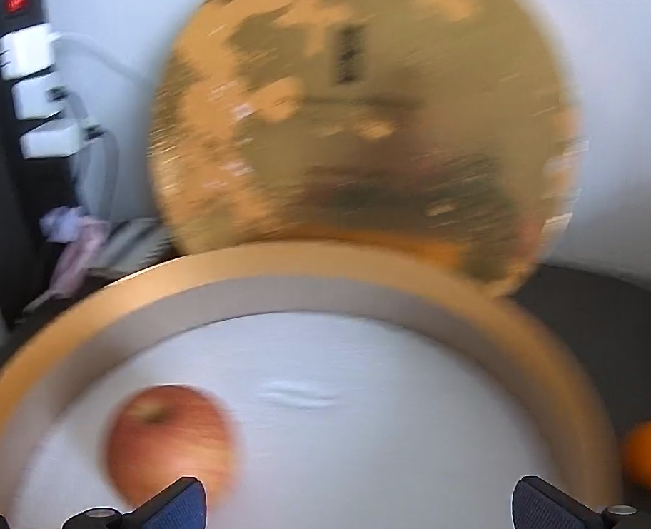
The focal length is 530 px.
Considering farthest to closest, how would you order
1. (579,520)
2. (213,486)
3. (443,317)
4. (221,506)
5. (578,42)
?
(578,42), (443,317), (221,506), (213,486), (579,520)

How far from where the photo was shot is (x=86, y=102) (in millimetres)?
576

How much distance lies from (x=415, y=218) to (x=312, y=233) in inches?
3.40

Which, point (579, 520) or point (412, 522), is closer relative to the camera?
point (579, 520)

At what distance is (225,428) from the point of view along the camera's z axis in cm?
27.9

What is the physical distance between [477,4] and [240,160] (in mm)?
234

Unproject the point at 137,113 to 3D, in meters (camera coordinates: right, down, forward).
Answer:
(-0.217, -0.180, 0.573)

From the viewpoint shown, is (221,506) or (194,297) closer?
(221,506)

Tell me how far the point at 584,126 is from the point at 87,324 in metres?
0.462

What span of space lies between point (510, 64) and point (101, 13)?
43.4 cm

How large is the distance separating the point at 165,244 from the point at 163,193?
0.107 m

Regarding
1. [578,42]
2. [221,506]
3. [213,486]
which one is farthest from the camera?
[578,42]

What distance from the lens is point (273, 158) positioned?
441 mm

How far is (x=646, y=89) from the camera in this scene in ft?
1.353

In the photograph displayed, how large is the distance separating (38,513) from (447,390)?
0.294 meters

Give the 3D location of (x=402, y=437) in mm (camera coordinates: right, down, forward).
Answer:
(49, 110, 325)

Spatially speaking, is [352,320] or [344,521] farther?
[352,320]

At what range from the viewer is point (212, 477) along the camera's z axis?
26.0 cm

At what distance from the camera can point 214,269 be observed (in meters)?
0.411

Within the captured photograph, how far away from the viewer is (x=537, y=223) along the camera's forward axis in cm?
39.0

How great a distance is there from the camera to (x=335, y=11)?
40.1 cm

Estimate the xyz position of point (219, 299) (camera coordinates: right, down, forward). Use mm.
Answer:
(-86, 27, 424)

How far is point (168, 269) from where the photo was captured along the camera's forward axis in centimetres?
39.7
